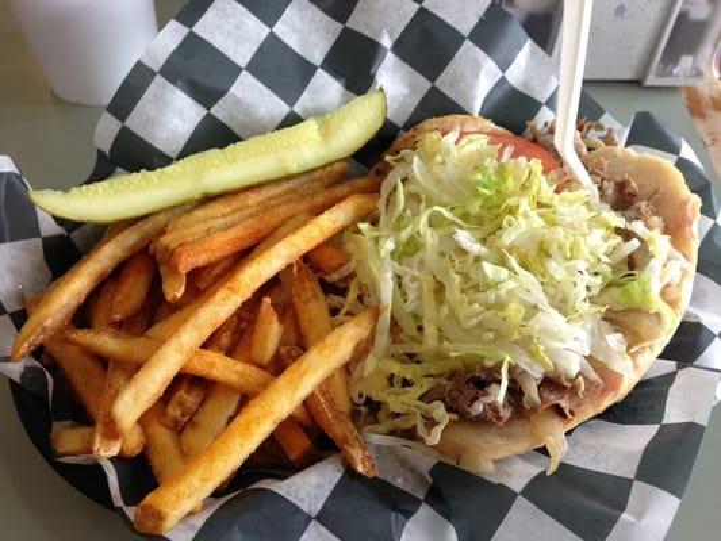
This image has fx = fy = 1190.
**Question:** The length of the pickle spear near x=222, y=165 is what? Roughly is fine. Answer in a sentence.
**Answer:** The physical length of the pickle spear near x=222, y=165 comes to roughly 13 centimeters.

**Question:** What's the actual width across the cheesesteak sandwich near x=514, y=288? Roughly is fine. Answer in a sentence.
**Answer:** The cheesesteak sandwich near x=514, y=288 is roughly 14 centimeters across.

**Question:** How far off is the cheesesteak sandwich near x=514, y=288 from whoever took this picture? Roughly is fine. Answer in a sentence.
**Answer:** Relative to the camera, the cheesesteak sandwich near x=514, y=288 sits at a depth of 40 centimeters.

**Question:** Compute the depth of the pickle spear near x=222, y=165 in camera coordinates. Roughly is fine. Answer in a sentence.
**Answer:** In camera coordinates, the pickle spear near x=222, y=165 has a depth of 44 centimeters.

